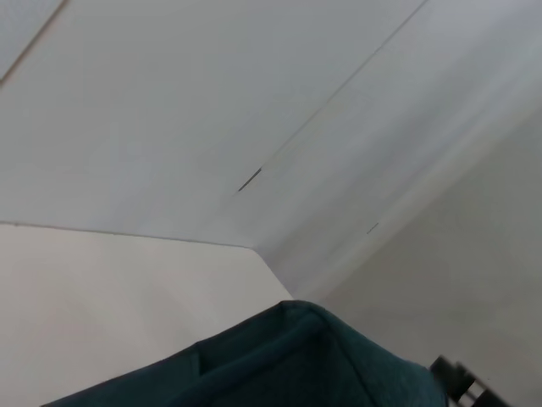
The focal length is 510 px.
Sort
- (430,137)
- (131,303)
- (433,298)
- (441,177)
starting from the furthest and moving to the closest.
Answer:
(433,298)
(441,177)
(430,137)
(131,303)

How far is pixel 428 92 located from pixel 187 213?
17.86 inches

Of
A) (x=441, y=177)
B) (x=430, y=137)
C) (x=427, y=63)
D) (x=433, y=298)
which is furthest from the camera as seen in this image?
(x=433, y=298)

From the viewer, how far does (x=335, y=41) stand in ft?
1.816

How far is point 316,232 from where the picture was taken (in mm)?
1067

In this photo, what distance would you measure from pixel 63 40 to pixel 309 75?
0.291 metres

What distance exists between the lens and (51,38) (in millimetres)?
342

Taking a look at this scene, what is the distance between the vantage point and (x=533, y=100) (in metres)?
1.390

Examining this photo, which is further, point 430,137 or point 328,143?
point 430,137

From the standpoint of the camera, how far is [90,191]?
49.4 cm

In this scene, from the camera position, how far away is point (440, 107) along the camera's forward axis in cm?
93.7

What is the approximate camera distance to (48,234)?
49.6 centimetres

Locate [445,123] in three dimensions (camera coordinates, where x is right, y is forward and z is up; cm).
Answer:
(35.8, 103.2, 16.4)

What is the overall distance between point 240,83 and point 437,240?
1.289m

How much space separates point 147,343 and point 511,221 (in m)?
1.392

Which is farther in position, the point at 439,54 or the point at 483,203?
the point at 483,203

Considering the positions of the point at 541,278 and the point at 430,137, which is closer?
the point at 430,137

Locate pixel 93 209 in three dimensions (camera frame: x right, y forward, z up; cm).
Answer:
(-17.3, 52.1, -0.4)

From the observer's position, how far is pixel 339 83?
0.631m

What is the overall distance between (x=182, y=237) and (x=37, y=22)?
0.405m

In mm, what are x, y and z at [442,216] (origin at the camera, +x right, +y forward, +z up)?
(557, 1636, -33)

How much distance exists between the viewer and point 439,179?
141.8 centimetres

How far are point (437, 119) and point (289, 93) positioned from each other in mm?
503
